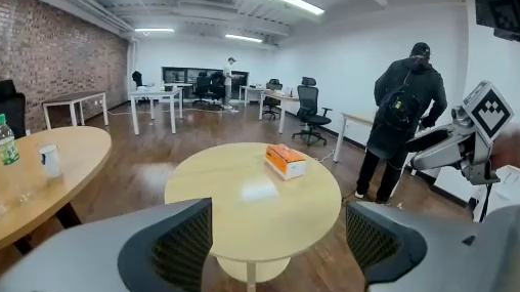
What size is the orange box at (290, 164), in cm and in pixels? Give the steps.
Real size ≈ 15.9 cm
Opposite edges: (271, 145), (301, 175)
Size in pixels = √((301 - 271)² + (175 - 145)²) = 42 px
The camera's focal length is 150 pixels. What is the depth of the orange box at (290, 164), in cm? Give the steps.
Distance = focal length × real size / size in pixels = 150 × 15.9 / 42 = 56.8 cm
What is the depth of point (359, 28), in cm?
263.9
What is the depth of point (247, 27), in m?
4.308
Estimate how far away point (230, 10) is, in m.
3.197
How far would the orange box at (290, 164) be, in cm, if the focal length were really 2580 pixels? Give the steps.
Distance = focal length × real size / size in pixels = 2580 × 15.9 / 42 = 976.7 cm
